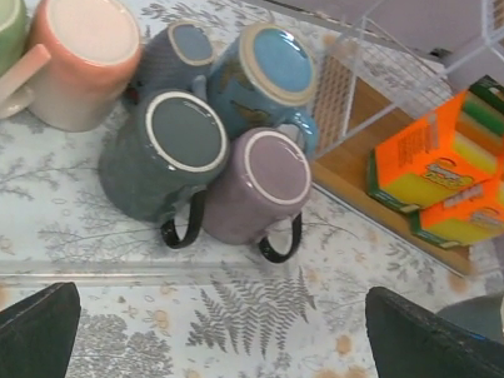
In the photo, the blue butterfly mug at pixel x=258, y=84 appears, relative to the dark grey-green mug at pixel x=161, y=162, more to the right.
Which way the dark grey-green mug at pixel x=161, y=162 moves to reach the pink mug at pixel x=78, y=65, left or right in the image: left.
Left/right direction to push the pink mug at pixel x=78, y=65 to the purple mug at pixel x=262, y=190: right.
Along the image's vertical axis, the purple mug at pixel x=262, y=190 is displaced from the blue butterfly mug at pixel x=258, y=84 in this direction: down.
